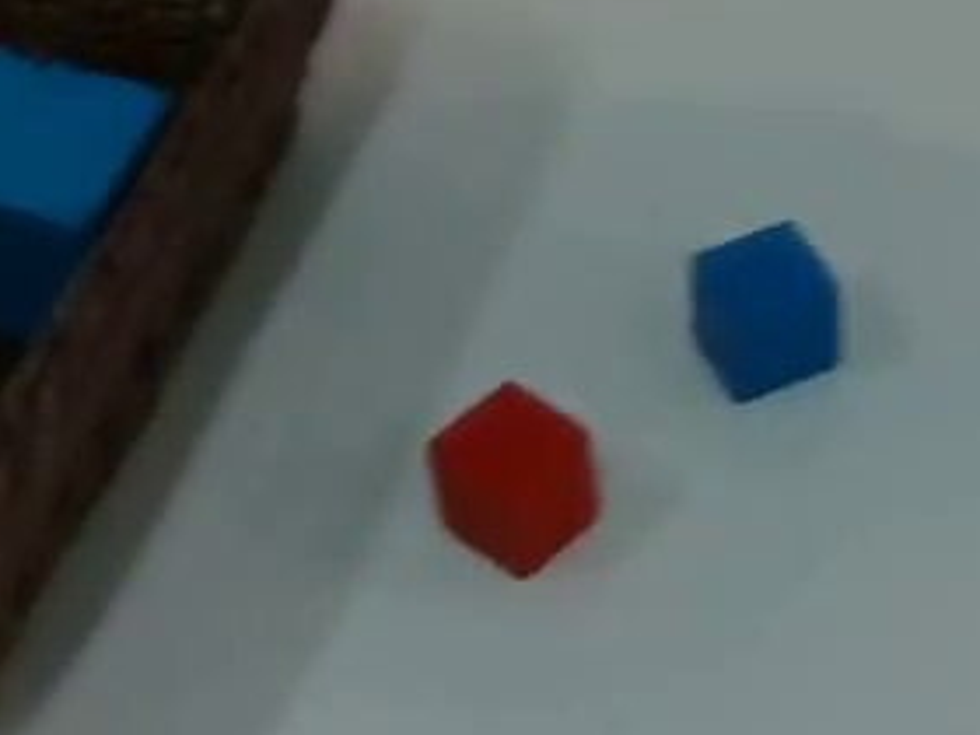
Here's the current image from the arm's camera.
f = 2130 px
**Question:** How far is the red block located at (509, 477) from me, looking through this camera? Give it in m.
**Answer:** About 0.488 m

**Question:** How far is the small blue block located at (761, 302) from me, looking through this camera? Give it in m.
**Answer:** About 0.519 m

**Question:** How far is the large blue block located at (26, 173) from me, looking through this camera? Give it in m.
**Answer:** About 0.513 m

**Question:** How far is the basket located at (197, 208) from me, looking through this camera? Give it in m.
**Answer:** About 0.519 m

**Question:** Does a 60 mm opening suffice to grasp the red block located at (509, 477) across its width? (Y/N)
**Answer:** Y

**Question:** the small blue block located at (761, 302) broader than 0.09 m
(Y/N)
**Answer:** N

